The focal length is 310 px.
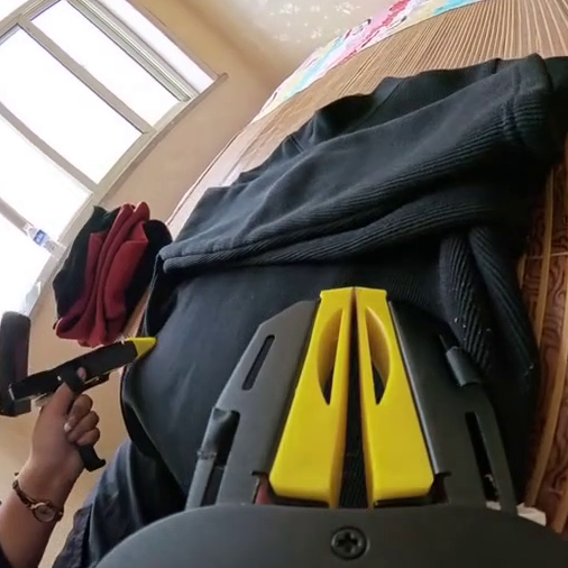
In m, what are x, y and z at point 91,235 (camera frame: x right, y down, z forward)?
(-0.540, -0.137, 0.805)

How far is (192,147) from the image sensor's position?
204.9 centimetres

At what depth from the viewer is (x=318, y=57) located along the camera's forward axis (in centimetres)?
158.8

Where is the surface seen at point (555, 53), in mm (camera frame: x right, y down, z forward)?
(299, -287, 220)

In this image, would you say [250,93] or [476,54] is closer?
[476,54]

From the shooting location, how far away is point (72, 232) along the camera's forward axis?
70.00 inches

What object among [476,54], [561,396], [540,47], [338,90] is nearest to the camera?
[561,396]

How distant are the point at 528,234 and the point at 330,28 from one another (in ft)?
7.37

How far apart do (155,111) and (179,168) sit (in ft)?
2.06

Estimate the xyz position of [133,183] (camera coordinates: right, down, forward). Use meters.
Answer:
(-0.982, -0.634, 1.886)

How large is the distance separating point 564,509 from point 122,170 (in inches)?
90.78

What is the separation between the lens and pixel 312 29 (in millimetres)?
1748

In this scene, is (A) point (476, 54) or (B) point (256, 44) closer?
(A) point (476, 54)

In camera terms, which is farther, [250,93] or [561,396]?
[250,93]

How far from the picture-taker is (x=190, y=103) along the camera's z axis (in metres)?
2.03

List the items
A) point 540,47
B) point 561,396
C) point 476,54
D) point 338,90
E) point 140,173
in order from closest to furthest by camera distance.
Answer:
1. point 561,396
2. point 540,47
3. point 476,54
4. point 338,90
5. point 140,173

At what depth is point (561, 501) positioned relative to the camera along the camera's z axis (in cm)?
7.4

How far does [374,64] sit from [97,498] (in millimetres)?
1092

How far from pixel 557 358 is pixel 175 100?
9.019ft

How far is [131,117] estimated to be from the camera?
2.03 m

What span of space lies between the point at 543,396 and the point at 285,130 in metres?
0.82

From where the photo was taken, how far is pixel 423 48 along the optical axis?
0.50 meters

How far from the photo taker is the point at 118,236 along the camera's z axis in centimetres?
82.2
